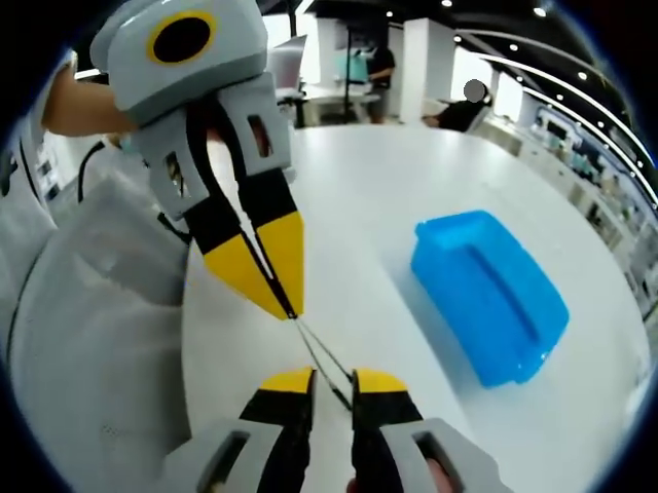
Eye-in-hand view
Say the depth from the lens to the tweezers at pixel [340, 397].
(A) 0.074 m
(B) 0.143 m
B
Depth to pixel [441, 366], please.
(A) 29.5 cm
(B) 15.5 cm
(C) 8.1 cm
B
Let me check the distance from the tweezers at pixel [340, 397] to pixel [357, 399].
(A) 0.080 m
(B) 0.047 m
A
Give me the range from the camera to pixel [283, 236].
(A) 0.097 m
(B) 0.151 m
A
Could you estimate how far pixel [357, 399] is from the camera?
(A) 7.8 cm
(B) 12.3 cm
A
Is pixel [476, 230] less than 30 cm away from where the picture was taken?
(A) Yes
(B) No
A
